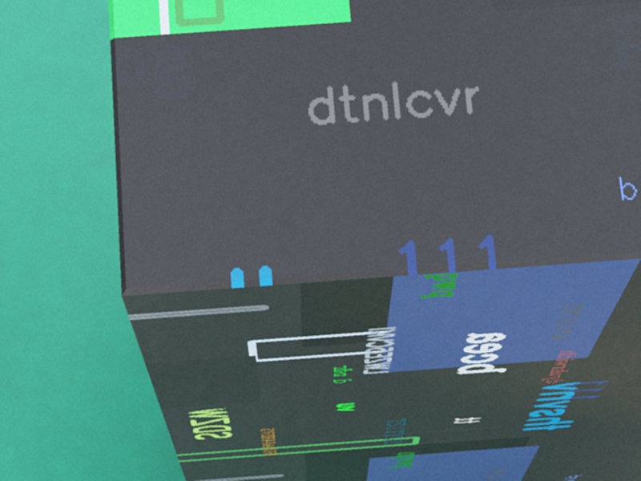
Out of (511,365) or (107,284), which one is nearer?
(511,365)

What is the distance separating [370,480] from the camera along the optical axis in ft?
1.410

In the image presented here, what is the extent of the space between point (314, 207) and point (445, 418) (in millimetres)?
104

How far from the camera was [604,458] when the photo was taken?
426 mm

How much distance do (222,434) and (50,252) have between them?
0.229 m

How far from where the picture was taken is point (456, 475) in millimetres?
432

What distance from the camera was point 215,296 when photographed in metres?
0.281

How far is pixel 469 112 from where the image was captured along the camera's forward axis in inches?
11.26

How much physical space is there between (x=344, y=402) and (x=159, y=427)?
0.744 ft

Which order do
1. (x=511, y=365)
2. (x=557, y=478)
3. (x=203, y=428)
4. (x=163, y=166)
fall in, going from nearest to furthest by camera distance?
(x=163, y=166) < (x=511, y=365) < (x=203, y=428) < (x=557, y=478)

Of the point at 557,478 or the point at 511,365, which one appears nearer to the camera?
the point at 511,365

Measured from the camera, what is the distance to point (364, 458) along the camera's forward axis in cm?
40.5

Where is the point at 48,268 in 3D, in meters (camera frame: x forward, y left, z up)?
(0.588, 0.085, -0.009)

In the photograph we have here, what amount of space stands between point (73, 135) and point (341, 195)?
1.087ft

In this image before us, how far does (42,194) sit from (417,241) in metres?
0.332

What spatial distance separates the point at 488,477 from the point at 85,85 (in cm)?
23.0

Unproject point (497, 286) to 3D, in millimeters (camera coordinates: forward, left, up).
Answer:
(288, -27, -7)

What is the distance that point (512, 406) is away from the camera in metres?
0.368

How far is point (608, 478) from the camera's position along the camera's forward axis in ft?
1.476

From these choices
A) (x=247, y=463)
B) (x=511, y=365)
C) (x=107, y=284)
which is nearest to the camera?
(x=511, y=365)

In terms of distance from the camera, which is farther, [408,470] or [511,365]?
[408,470]

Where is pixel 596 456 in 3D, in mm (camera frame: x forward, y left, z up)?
(423, -62, -48)

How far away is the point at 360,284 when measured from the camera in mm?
282
